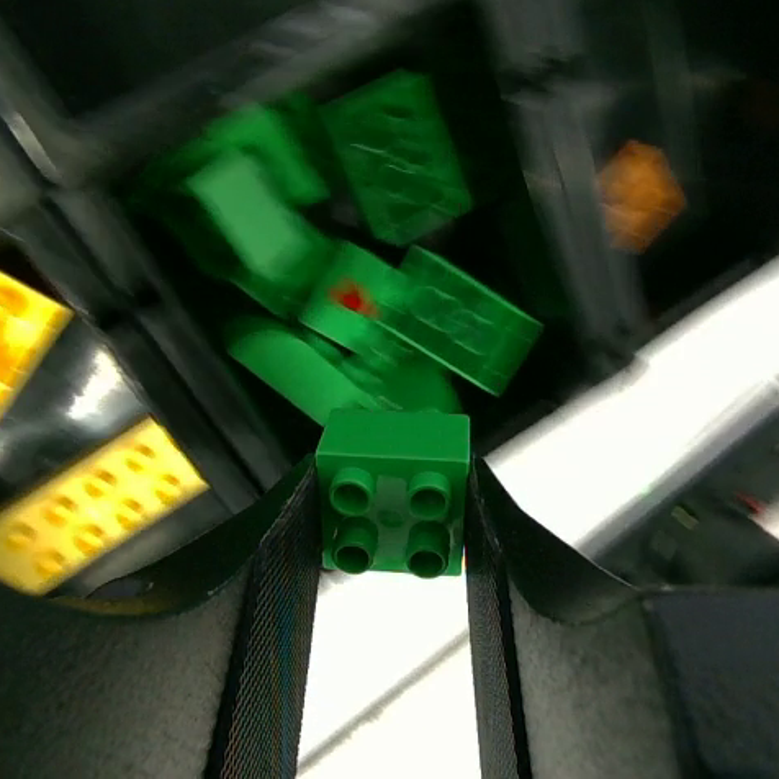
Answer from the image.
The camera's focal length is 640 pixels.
With depth measured from the camera, does `depth(the small green lego at 391,467) < depth(the orange studded plastic brick at 121,488)` hold?
=> yes
To list the square green brick at 449,316 ahead of the orange studded plastic brick at 121,488 when naming things across the image from one edge to the other, which edge, right or left, do you begin at?
=> right
Would a hand coming straight in from the right edge of the frame pass the small green lego at 391,467's horizontal position before reaching the orange studded plastic brick at 121,488's?
=> yes
A caption banner slides in from one edge of the photo. From which edge, bottom or top, must it come to cover the square green brick at 449,316 before the small green lego at 391,467?
=> top
A caption banner slides in from one edge of the photo. From which edge, bottom or top, must it come to cover the square green brick at 449,316 before the orange studded plastic brick at 121,488?
=> top
Is the claim 'the orange studded plastic brick at 121,488 is nearer the camera than the small green lego at 391,467' true?
=> no
